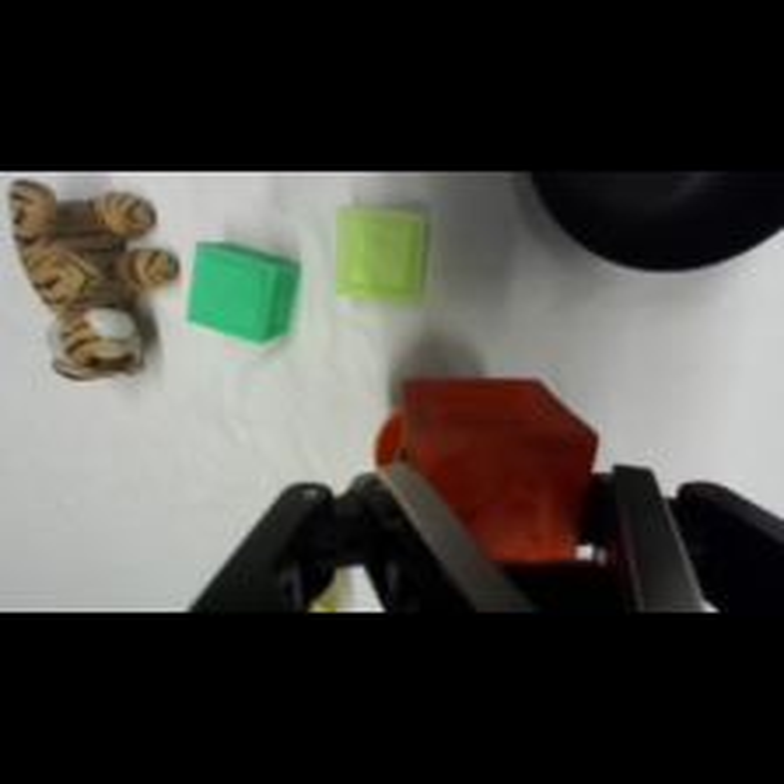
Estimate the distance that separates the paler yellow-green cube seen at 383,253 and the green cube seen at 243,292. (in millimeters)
Roughly 97 millimeters
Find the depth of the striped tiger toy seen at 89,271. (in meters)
Roughly 0.267 meters
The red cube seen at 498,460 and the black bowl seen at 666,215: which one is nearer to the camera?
The red cube
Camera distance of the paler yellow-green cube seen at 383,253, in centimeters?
Roughly 27.0 centimeters
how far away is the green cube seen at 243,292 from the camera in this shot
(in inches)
Roughly 11.1 inches
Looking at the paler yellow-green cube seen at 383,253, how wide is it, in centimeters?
Roughly 5.6 centimeters
